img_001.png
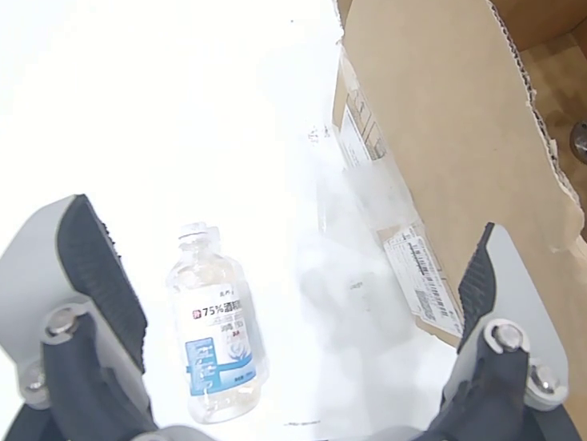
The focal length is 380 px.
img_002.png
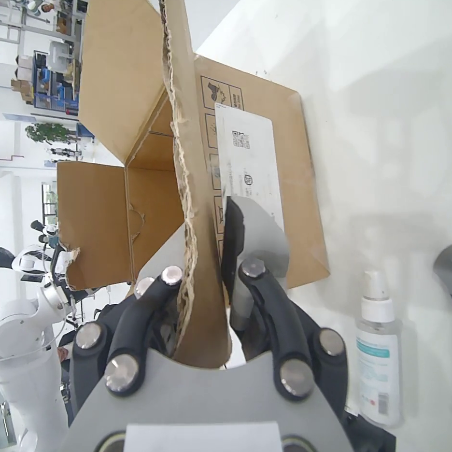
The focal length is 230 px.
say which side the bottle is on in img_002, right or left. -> right
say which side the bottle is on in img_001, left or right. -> left
